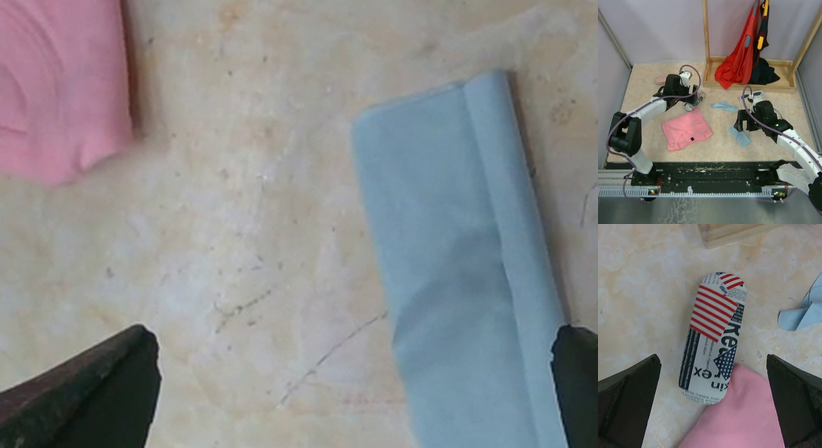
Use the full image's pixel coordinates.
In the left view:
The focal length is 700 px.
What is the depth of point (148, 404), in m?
0.141
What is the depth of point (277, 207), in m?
0.276
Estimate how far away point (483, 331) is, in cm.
25.0
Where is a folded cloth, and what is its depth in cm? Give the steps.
Location: (469, 283)
Edge pixels: (384, 298), (550, 263)
Size in the image = √((550 - 384)² + (298 - 263)²) = 170 px
Physical size ≈ 6.3 cm
Depth = focal length · physical size / size in the image = 700 · 6.3 / 170 = 25.9 cm
